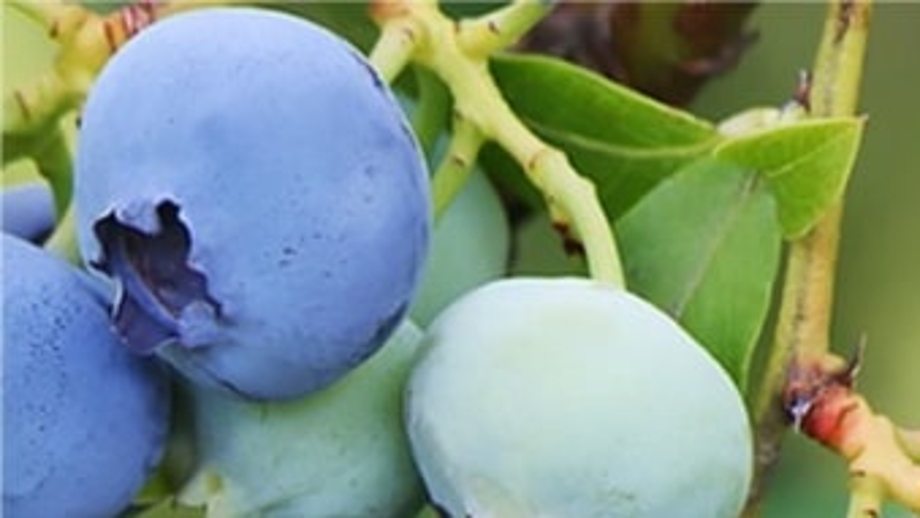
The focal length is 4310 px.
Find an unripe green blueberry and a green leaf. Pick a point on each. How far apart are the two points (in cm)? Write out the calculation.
Unripe green blueberry: at (576, 432), depth ≈ 16.1 cm
Green leaf: at (706, 256), depth ≈ 17.4 cm
Offset across the image ≈ 0.9 cm
Depth offset = 17.4 - 16.1 = 1.3 cm
Straight-line distance = √(offset across the image² + depth offset²) = √(0.9² + 1.3²) = 1.6 cm
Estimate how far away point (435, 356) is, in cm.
16.5
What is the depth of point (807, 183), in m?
0.174
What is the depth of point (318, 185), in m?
0.159
